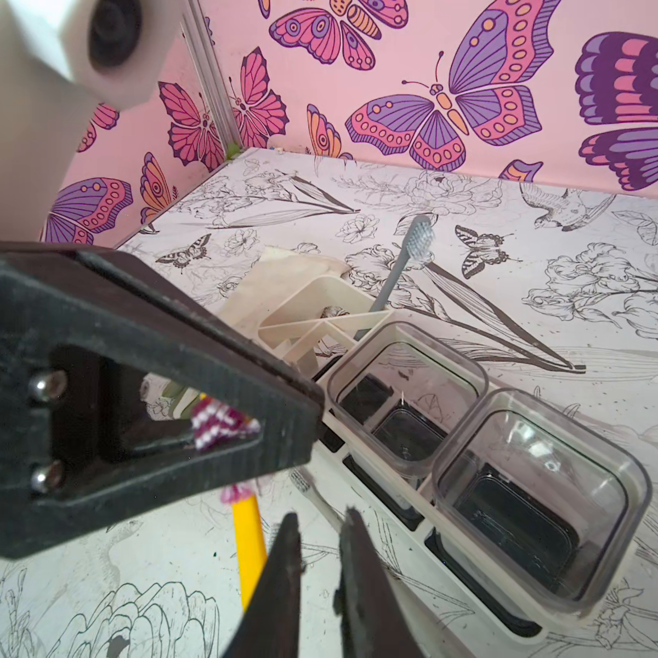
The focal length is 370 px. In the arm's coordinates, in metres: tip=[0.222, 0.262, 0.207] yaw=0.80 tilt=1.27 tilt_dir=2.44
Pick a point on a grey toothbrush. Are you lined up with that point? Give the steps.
Grey toothbrush: at (420, 237)
Where the gripper would land if lowered straight down: (386, 648)
Error right in the picture ≈ 0.051 m
Error up in the picture ≈ 0.143 m
Picture right, in the arm's axes = (cos(yaw), sin(yaw)) = (cos(0.80), sin(0.80)) = (0.697, 0.717)
Picture up, in the arm's axes = (-sin(yaw), cos(yaw)) = (-0.717, 0.697)
Move = error right × picture right + error up × picture up = 0.051 × (0.697, 0.717) + 0.143 × (-0.717, 0.697) = (-0.067, 0.136) m
Goal = tip + move = (0.222, 0.262) + (-0.067, 0.136) = (0.155, 0.398) m
Distance to move = √((-0.067)² + 0.136²) = 0.152 m
Lined up (within 0.02 m)? 0.152 ≥ 0.02, so no
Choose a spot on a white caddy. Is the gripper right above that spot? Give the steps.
White caddy: at (298, 318)
Where the gripper would land if lowered straight down: (386, 648)
Error right in the picture ≈ -0.038 m
Error up in the picture ≈ 0.175 m
Picture right, in the arm's axes = (cos(yaw), sin(yaw)) = (cos(0.80), sin(0.80)) = (0.697, 0.717)
Picture up, in the arm's axes = (-sin(yaw), cos(yaw)) = (-0.717, 0.697)
Move = error right × picture right + error up × picture up = -0.038 × (0.697, 0.717) + 0.175 × (-0.717, 0.697) = (-0.152, 0.095) m
Goal = tip + move = (0.222, 0.262) + (-0.152, 0.095) = (0.070, 0.357) m
Distance to move = √((-0.152)² + 0.095²) = 0.179 m
Lined up (within 0.02 m)? 0.179 ≥ 0.02, so no
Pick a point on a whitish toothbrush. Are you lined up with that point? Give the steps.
Whitish toothbrush: at (314, 495)
Where the gripper would land if lowered straight down: (386, 648)
Error right in the picture ≈ -0.045 m
Error up in the picture ≈ 0.087 m
Picture right, in the arm's axes = (cos(yaw), sin(yaw)) = (cos(0.80), sin(0.80)) = (0.697, 0.717)
Picture up, in the arm's axes = (-sin(yaw), cos(yaw)) = (-0.717, 0.697)
Move = error right × picture right + error up × picture up = -0.045 × (0.697, 0.717) + 0.087 × (-0.717, 0.697) = (-0.094, 0.028) m
Goal = tip + move = (0.222, 0.262) + (-0.094, 0.028) = (0.128, 0.290) m
Distance to move = √((-0.094)² + 0.028²) = 0.098 m
Lined up (within 0.02 m)? 0.098 ≥ 0.02, so no
